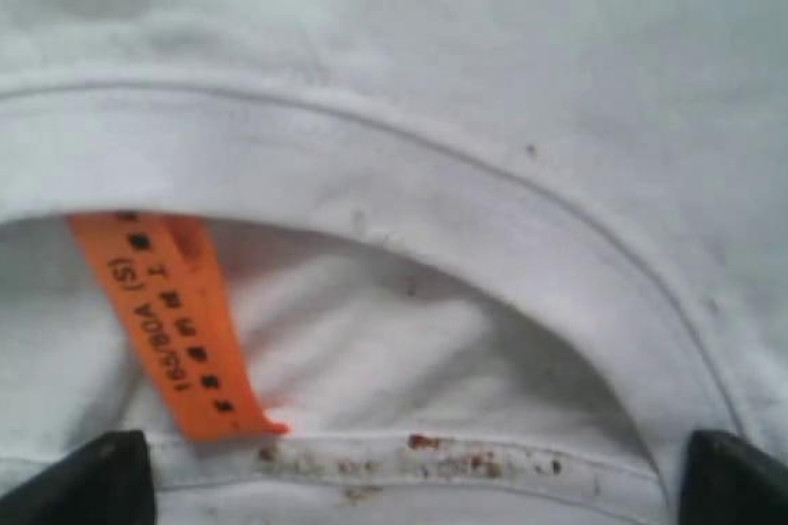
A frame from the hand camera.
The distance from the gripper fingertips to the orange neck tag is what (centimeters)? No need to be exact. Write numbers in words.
five centimetres
